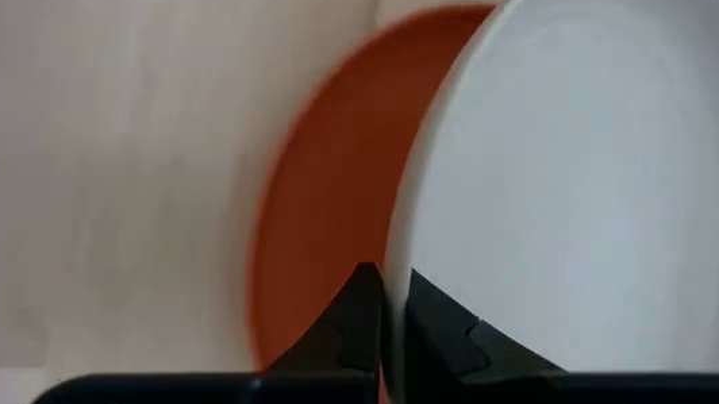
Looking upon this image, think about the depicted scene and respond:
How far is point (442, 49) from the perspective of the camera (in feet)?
0.609

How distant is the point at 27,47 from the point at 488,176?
14.4cm

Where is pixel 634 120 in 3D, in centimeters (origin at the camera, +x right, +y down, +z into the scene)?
(10.0, -2.9, 15.9)

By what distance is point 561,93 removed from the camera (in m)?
0.142

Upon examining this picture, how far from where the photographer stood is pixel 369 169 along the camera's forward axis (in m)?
0.174

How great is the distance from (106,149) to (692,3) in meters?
0.205

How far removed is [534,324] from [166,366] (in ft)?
0.415

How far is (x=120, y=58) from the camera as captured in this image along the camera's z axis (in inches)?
5.46

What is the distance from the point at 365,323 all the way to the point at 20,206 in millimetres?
119

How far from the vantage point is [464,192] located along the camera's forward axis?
13.1 cm

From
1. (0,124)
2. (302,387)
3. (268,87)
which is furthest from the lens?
(268,87)

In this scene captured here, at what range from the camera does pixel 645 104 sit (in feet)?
0.525

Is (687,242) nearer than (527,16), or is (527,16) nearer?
(527,16)

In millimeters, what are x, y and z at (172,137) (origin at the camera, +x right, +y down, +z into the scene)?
(-64, -22, 147)

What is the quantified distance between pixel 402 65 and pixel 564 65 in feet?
0.205

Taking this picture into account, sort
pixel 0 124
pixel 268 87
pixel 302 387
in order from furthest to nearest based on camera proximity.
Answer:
pixel 268 87, pixel 0 124, pixel 302 387

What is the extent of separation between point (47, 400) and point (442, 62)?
0.180 metres

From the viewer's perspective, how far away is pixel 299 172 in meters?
0.164

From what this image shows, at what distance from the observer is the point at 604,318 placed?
0.530ft

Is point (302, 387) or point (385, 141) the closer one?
point (302, 387)

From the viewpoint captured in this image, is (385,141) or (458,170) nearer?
(458,170)

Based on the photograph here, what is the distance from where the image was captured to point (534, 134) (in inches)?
5.51

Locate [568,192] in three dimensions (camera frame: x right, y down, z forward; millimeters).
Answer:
(71, -3, 150)
